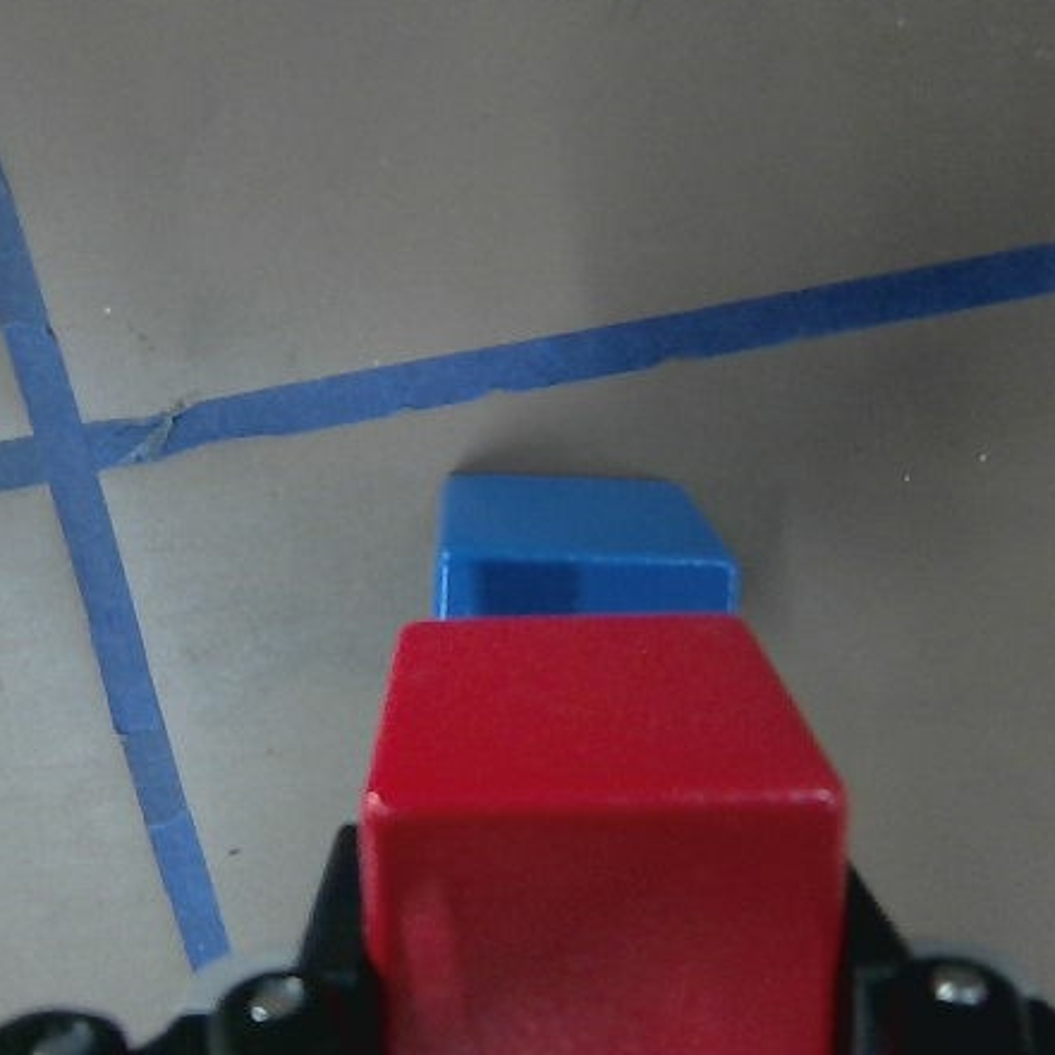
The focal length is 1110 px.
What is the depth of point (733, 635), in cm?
15.4
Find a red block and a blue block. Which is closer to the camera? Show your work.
Red block: at (601, 828), depth ~ 11.4 cm
Blue block: at (532, 546), depth ~ 18.5 cm
Depths: 11.4 < 18.5
Closer to the camera: red block
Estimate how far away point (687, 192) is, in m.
0.21
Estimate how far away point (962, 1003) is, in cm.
10.4
